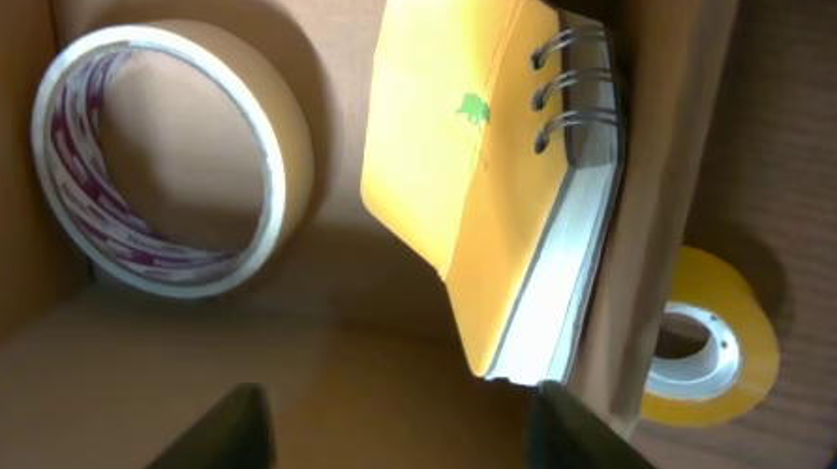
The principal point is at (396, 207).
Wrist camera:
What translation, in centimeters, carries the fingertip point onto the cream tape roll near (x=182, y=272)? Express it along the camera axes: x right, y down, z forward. (-7.4, -1.2, 11.7)
